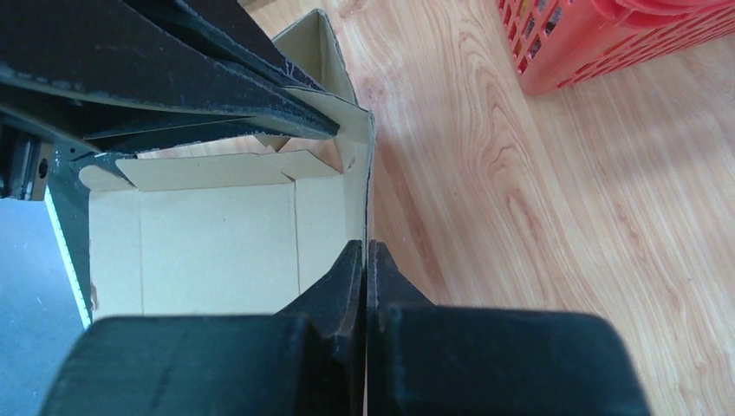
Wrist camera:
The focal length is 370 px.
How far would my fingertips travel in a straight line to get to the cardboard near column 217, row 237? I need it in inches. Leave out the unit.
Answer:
10.7
